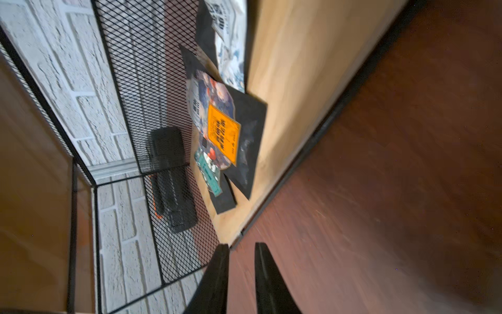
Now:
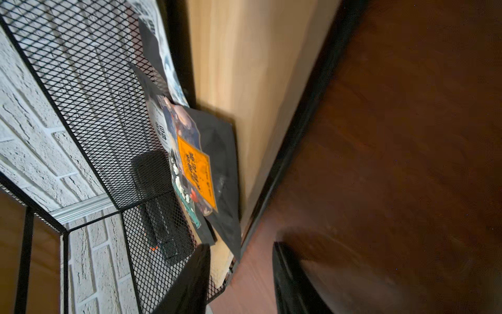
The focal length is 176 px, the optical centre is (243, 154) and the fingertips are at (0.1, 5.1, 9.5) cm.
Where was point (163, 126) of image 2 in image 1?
[197, 99]
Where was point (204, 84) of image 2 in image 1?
[257, 77]
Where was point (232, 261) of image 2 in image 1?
[246, 224]
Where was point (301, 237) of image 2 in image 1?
[317, 199]
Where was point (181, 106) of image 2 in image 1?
[227, 86]
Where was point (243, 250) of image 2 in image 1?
[258, 215]
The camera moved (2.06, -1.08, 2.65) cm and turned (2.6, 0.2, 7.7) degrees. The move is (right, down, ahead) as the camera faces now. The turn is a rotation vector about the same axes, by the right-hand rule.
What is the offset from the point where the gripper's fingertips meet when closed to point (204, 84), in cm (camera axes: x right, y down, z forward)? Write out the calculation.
Match in image 1: (257, 77)
Lens distortion: small
Without the rotation = (257, 77) rotated by (-2.6, -0.2, -7.7) degrees = (246, 85)
Shift in x = 246 − 204 = 42 px
Pixels from centre = 246 − 243 = 3 px
Depth = (focal length × move right − pixels from centre × move ahead) ÷ shift = (176 × 2.06 − 3 × 2.65) ÷ 42 = (362.56 − 7.95) ÷ 42 = 354.61 ÷ 42 = 8.4 cm
Right of the camera ≈ -1.9 cm
Down from the camera ≈ -3.1 cm
From the fingertips = (right, down, depth) − fingertips = (-1.9, -3.1, 8.4) − (0.1, 5.1, 9.5) = (-2.0, -8.2, -1.1) cm
Between the fingers? no
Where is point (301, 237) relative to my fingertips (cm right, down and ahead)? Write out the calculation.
Match in image 1: (317, 199)
Lens distortion: small
Without the rotation = (317, 199) rotated by (-2.6, -0.2, -7.7) degrees = (323, 197)
Shift in y = 197 − 237 = -40 px
Pixels from centre = 197 − 154 = 43 px
Depth = (focal length × move down − pixels from centre × move ahead) ÷ shift = (176 × (-1.08) − 43 × 2.65) ÷ (-40) = (-190.08 − 113.95) ÷ (-40) = -304.03 ÷ (-40) = 7.6 cm
Right of the camera ≈ 2.5 cm
Down from the camera ≈ 3.3 cm
From the fingertips = (right, down, depth) − fingertips = (2.5, 3.3, 7.6) − (0.1, 5.1, 9.5) = (2.4, -1.8, -1.9) cm
Between the fingers? no
